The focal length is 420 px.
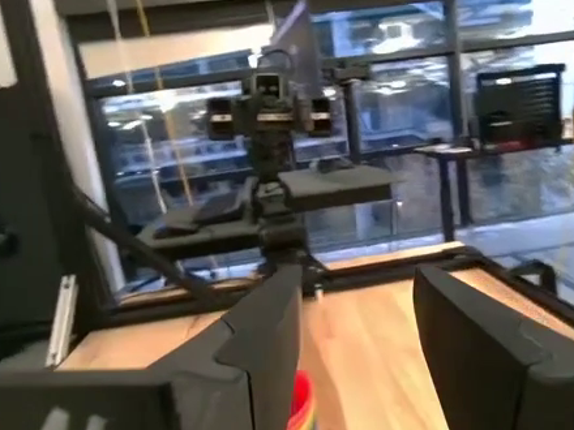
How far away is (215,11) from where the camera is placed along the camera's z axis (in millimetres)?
3412

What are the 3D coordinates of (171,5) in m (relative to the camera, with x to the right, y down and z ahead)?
(-0.910, -1.662, 3.412)

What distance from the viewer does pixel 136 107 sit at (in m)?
3.55

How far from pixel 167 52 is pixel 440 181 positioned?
7.777 feet

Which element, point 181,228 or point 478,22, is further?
point 478,22

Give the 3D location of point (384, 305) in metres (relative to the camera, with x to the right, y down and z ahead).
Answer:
(0.162, 0.151, 0.696)

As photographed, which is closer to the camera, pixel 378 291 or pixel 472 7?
pixel 378 291

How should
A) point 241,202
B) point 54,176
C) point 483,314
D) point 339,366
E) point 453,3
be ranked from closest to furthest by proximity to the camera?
1. point 483,314
2. point 339,366
3. point 54,176
4. point 241,202
5. point 453,3

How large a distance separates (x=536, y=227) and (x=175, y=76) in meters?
3.31

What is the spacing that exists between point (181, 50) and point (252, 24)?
23.86 inches

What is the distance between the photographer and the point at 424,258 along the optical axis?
2.776 feet

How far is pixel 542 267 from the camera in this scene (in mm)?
668

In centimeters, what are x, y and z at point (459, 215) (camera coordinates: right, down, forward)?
(149.5, 0.6, 355.1)

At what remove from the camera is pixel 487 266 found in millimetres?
774

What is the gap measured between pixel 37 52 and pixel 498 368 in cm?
83.9

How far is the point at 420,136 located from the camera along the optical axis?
3.51 meters

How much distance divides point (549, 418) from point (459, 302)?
2.9cm

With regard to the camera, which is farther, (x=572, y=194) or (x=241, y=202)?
(x=572, y=194)

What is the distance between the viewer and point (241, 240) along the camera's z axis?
114.6 centimetres

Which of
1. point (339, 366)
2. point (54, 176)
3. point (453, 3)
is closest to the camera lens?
point (339, 366)

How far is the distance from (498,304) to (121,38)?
3909 millimetres

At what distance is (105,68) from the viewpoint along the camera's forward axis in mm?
3506

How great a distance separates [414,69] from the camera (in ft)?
11.25
